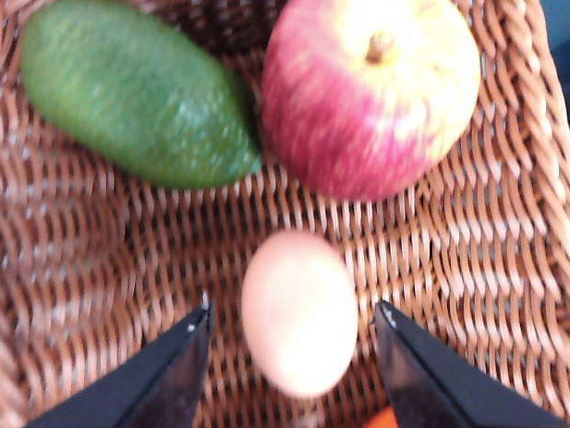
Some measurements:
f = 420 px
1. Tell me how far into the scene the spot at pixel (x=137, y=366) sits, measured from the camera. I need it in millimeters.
Depth: 89 mm.
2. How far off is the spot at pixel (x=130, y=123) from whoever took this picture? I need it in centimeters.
I'd estimate 13.0 cm.
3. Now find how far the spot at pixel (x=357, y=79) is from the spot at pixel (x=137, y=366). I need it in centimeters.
Somewhere around 8.9 cm.
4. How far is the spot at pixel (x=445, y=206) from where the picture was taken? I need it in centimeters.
Maybe 17.6 cm.
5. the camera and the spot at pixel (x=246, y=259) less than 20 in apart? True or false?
true
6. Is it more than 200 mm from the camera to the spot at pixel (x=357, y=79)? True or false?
false
